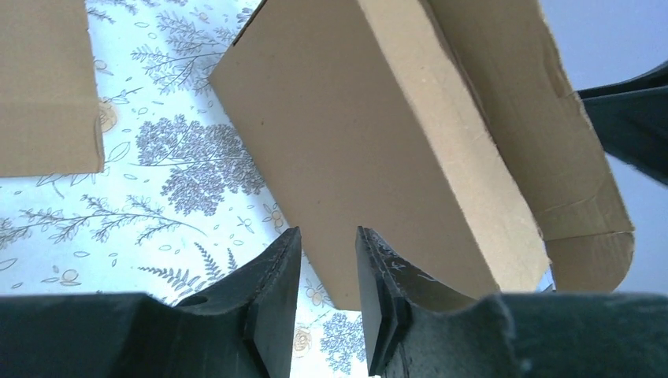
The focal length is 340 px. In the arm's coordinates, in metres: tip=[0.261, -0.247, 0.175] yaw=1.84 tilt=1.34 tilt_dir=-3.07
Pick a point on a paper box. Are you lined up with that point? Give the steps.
Paper box: pixel (50, 108)
Going straight down, the gripper lands at: (197, 276)
Error right in the image ~ -0.118 m
Error up in the image ~ 0.097 m
Image right, in the arm's axes = (cos(yaw), sin(yaw)) = (cos(1.84), sin(1.84)) = (-0.266, 0.964)
Image up, in the arm's axes = (-sin(yaw), cos(yaw)) = (-0.964, -0.266)
Move = error right * image right + error up * image up = -0.118 * (-0.266, 0.964) + 0.097 * (-0.964, -0.266) = (-0.062, -0.140) m
New position = tip + move = (0.261, -0.247) + (-0.062, -0.140) = (0.199, -0.387) m
Length of the move = sqrt((-0.062)**2 + (-0.140)**2) = 0.153 m
Lined up (within 0.02 m)? 0.153 >= 0.02, so no
